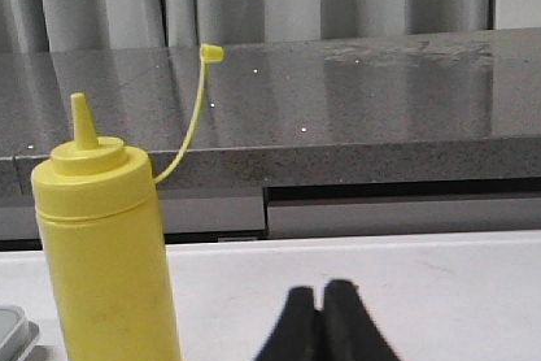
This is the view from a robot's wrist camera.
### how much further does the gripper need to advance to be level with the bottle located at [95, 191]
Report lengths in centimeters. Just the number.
20.0

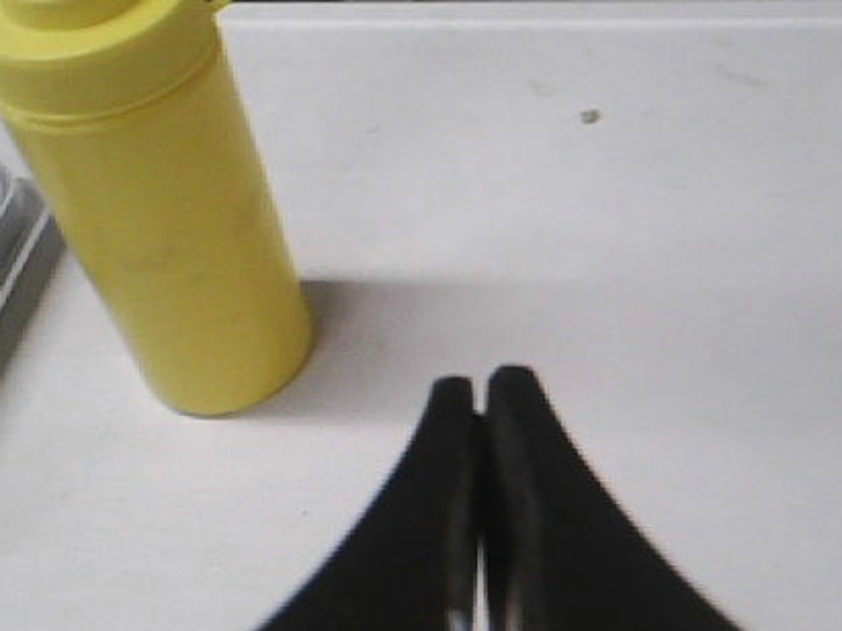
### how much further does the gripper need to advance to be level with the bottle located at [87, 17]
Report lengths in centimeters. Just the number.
14.9

